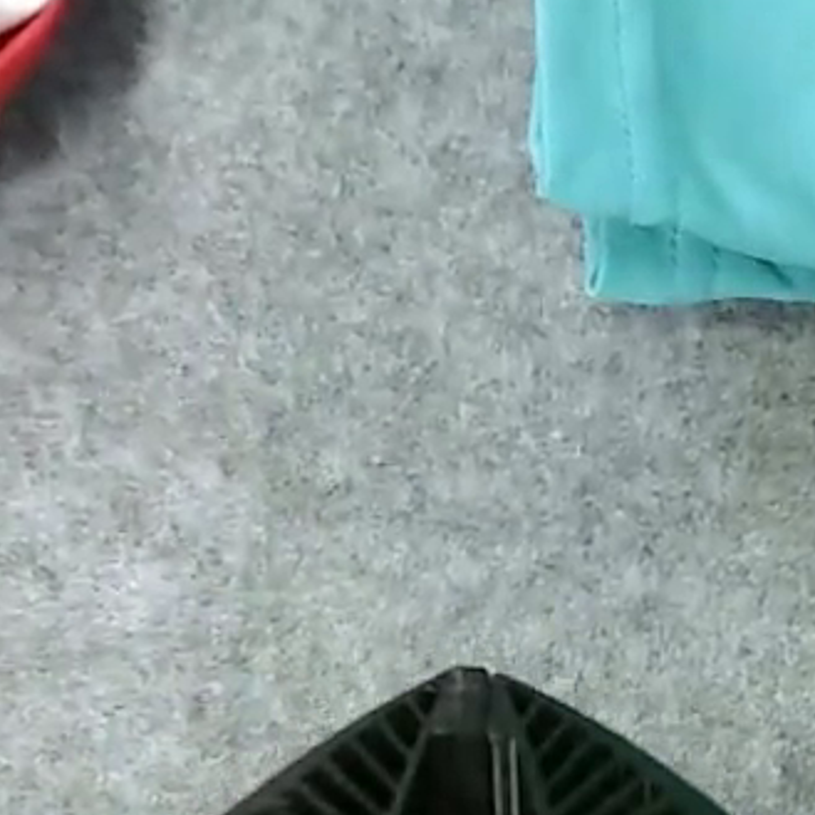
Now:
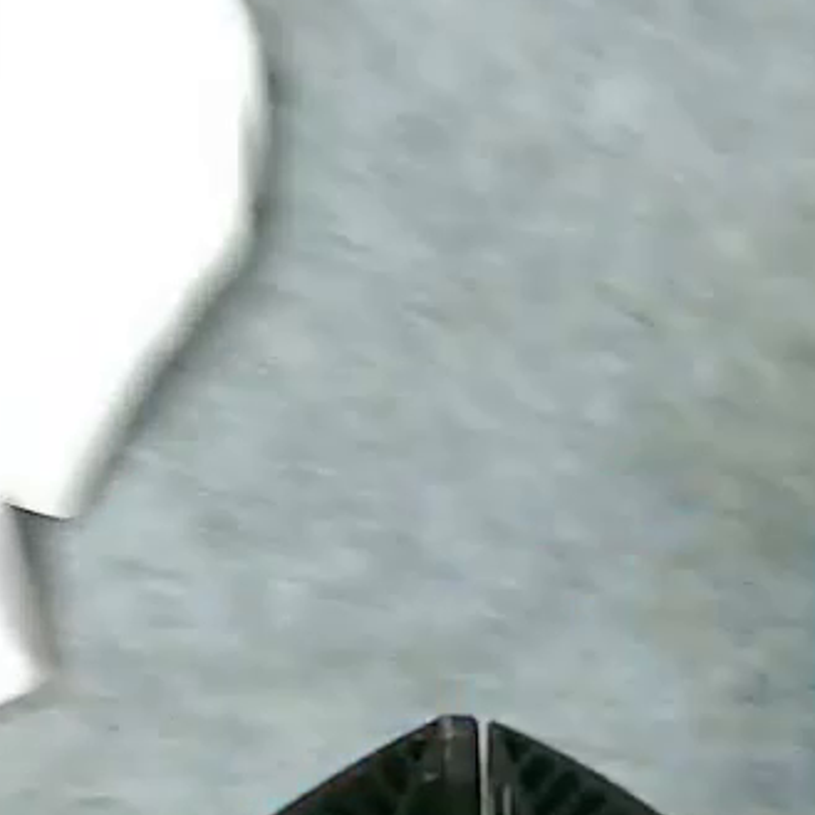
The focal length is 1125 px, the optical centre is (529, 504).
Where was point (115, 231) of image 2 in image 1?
out of view
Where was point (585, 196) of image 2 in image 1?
out of view
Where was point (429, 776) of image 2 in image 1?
on the gripper
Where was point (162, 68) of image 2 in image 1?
out of view
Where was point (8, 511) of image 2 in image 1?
out of view
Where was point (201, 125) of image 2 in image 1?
out of view
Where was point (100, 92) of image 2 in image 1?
out of view
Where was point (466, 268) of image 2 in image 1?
out of view
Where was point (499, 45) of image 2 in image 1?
out of view
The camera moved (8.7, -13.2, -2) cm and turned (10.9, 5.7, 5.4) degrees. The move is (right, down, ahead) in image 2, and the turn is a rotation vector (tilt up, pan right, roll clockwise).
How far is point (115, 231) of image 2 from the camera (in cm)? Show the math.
Same point in image 1: out of view, so can't triangulate
Depth by eye ≈ 19.6 cm
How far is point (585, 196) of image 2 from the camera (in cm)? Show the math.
Same point in image 1: out of view, so can't triangulate
Depth by eye ≈ 20.7 cm
